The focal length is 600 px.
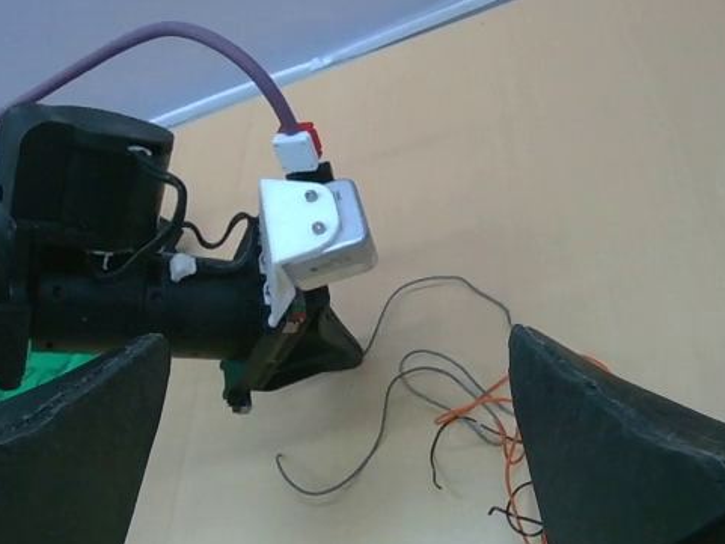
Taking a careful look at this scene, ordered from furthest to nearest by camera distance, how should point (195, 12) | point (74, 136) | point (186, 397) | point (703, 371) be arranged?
point (195, 12)
point (186, 397)
point (703, 371)
point (74, 136)

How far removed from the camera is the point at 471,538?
0.328m

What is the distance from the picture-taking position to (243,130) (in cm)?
64.7

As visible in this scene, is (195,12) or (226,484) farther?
(195,12)

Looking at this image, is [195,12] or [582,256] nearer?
[582,256]

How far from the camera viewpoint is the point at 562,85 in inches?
18.87

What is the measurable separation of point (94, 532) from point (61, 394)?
1.07 inches

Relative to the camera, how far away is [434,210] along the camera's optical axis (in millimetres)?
467

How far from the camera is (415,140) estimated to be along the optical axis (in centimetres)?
51.9

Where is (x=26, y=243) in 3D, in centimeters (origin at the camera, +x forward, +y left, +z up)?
(24.1, 13.8, 1.2)

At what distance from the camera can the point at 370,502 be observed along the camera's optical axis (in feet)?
1.194

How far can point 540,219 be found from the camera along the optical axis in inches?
16.56

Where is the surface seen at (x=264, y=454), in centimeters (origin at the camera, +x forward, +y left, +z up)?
(41.5, 6.8, -12.7)

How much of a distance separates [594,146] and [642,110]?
0.044m

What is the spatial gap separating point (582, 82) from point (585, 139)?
62 mm

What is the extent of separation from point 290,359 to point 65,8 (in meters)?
0.518

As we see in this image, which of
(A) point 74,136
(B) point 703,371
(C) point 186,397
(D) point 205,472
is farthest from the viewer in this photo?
(C) point 186,397

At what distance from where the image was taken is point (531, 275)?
40.0 cm

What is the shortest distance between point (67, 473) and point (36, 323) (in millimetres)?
185

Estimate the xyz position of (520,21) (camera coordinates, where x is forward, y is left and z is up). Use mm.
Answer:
(546, -146, 231)

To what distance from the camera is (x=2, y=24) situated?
0.647m

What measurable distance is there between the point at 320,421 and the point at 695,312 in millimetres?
244
